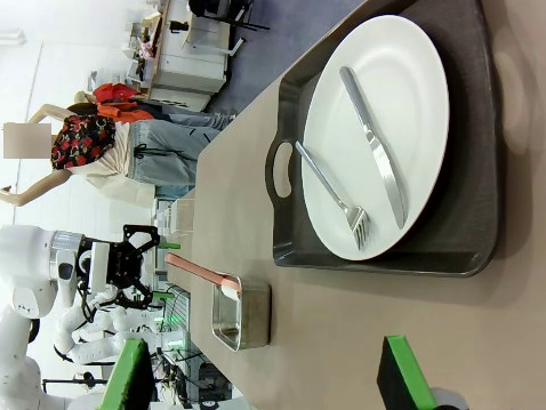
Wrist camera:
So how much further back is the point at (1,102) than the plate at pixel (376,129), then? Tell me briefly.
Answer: Roughly 11.2 feet farther from the camera.
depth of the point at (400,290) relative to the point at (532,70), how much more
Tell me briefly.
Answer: Something like 0.4 feet.
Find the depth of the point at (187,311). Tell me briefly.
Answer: Approximately 7.2 feet.
